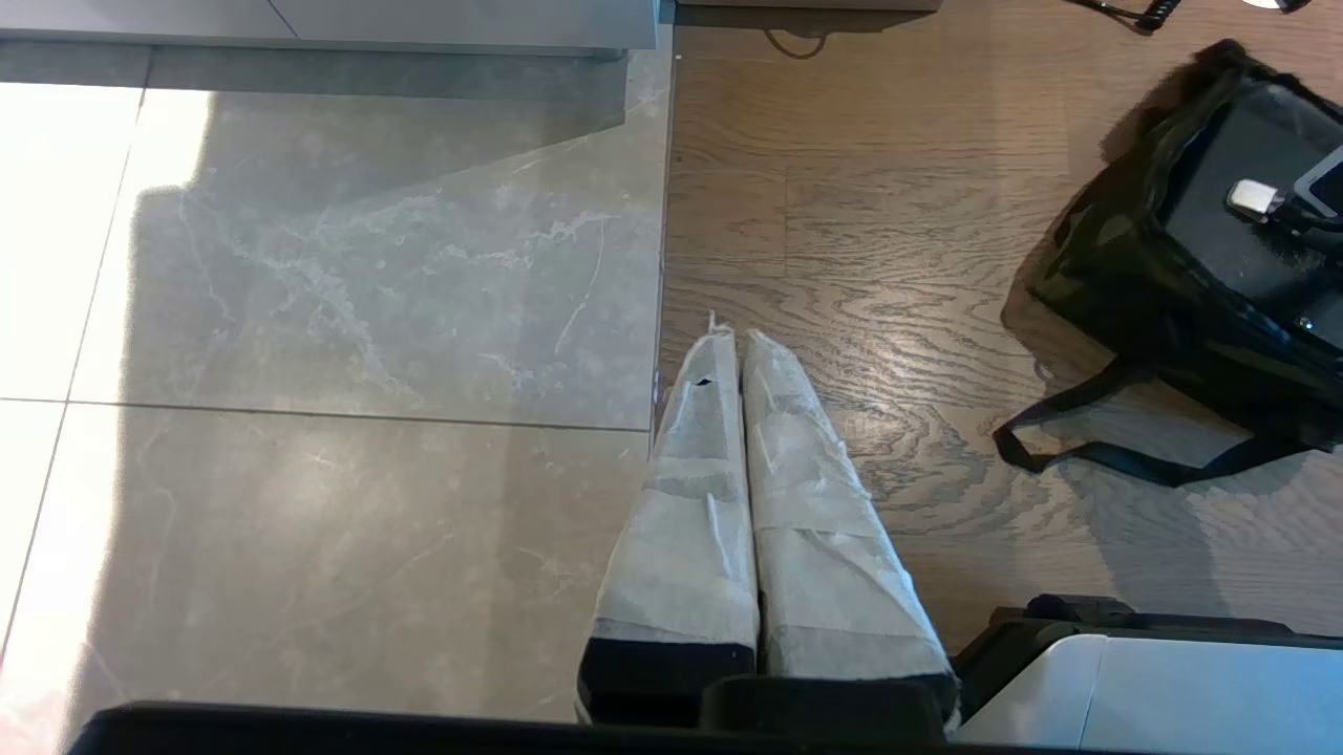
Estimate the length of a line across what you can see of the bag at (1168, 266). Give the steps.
Physical size: about 33.8 cm
Edge pixels: (1168, 114), (1168, 486)
Size in pixels = 486 - 114 = 372 px
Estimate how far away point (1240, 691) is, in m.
0.366
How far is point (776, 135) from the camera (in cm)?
71.0
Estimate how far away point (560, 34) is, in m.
0.596
